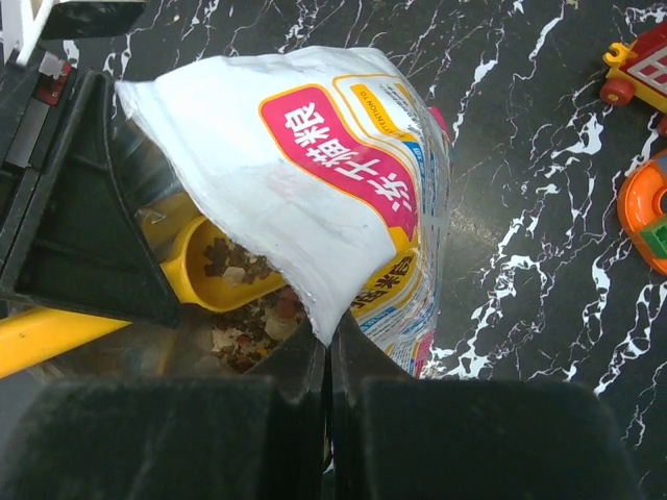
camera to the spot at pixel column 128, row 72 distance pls Approximately 17.1 inches
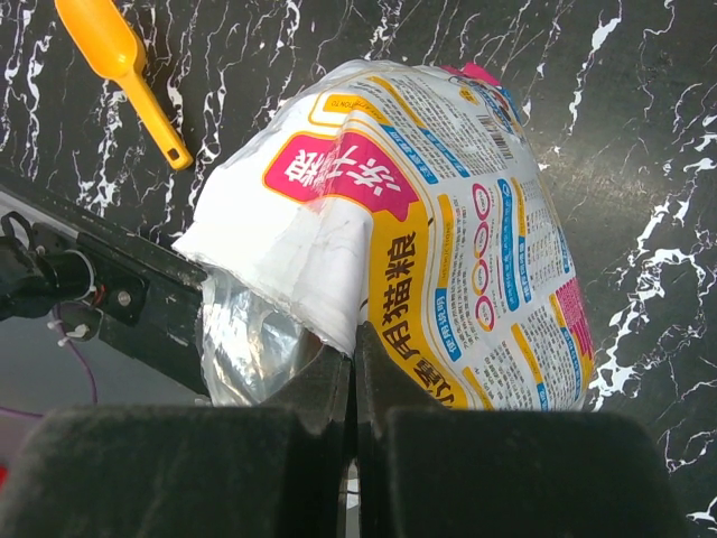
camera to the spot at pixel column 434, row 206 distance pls Approximately 6.8 inches
